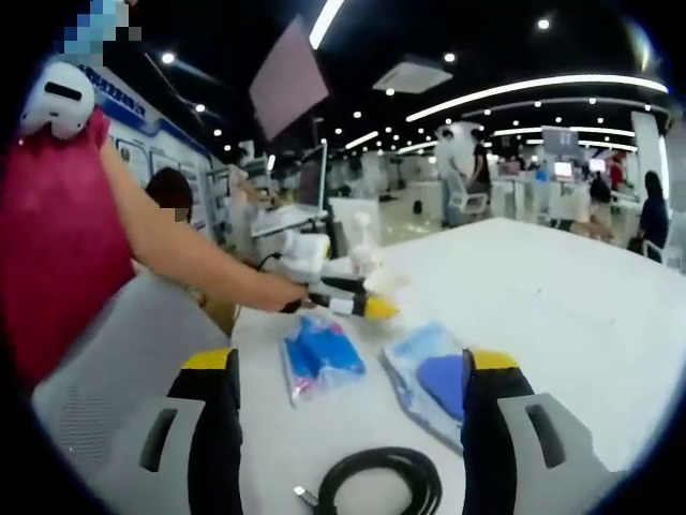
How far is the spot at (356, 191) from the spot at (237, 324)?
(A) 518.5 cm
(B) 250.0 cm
A

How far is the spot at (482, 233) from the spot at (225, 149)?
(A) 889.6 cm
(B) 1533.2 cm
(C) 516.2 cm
C

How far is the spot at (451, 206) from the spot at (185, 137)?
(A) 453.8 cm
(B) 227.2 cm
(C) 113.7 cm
A

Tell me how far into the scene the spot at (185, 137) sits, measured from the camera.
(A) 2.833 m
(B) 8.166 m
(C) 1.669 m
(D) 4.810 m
A

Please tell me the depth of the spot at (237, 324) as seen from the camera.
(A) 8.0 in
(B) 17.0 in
B

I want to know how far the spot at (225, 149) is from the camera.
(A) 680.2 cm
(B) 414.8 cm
B

